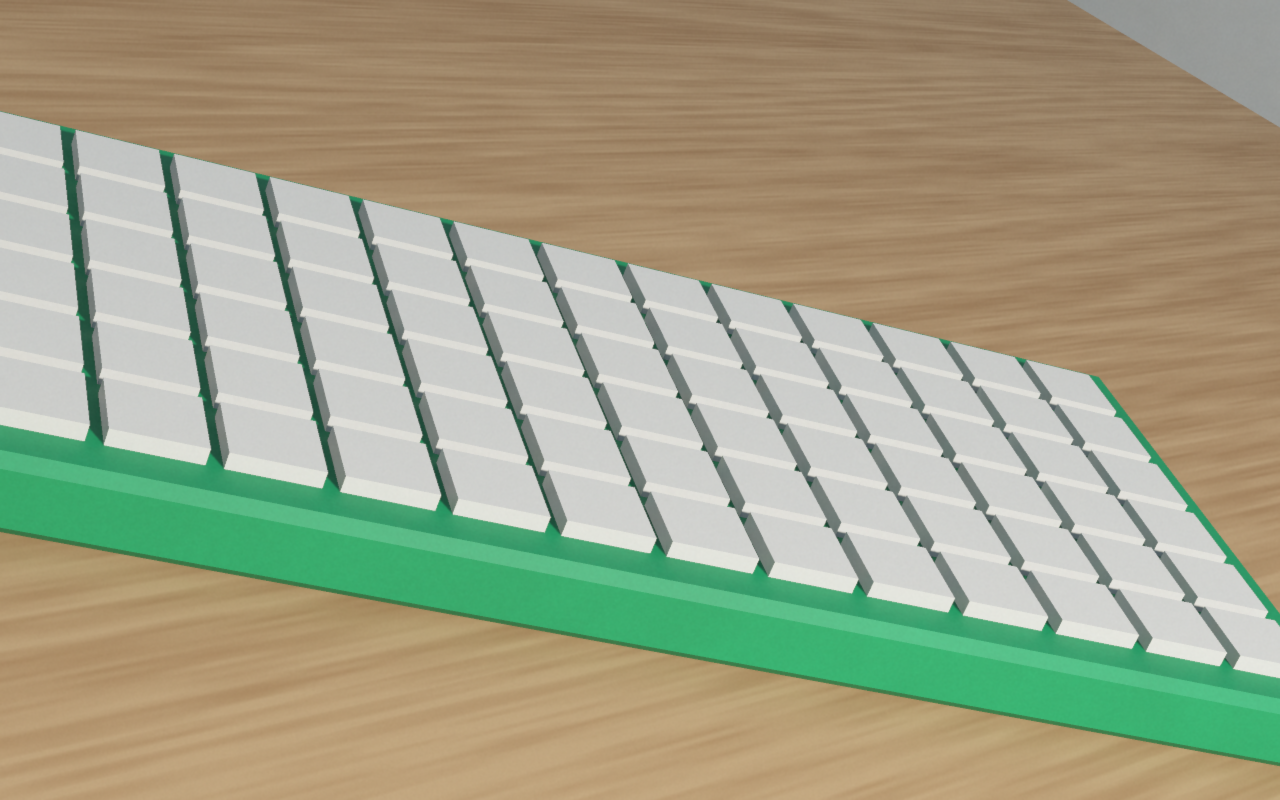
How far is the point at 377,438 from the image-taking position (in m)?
0.427

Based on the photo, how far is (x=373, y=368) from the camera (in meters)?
0.448

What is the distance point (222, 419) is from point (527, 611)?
5.8 cm

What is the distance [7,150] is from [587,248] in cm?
14.8

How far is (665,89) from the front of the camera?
2.286ft

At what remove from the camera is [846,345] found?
53.7 cm

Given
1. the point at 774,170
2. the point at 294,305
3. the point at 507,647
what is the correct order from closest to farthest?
1. the point at 507,647
2. the point at 294,305
3. the point at 774,170

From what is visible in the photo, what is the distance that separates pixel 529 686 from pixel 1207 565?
0.159 m

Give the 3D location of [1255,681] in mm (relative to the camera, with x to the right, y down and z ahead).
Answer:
(112, 51, 474)

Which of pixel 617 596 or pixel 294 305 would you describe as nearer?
pixel 617 596

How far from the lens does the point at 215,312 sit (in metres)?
0.445

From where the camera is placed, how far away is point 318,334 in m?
0.452

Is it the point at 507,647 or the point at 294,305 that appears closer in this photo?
the point at 507,647

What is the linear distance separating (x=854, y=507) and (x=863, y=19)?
1.281ft

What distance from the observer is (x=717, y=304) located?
21.04 inches

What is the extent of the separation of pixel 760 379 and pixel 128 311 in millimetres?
131

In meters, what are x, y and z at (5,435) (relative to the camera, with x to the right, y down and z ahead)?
(-0.095, 0.005, 0.391)

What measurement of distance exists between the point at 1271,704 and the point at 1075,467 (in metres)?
0.073

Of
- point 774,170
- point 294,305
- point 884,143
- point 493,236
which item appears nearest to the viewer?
point 294,305

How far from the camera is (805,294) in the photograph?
0.602m

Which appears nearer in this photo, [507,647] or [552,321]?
[507,647]

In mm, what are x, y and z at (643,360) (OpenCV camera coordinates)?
(1, -7, 493)

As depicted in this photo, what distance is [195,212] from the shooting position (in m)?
0.478
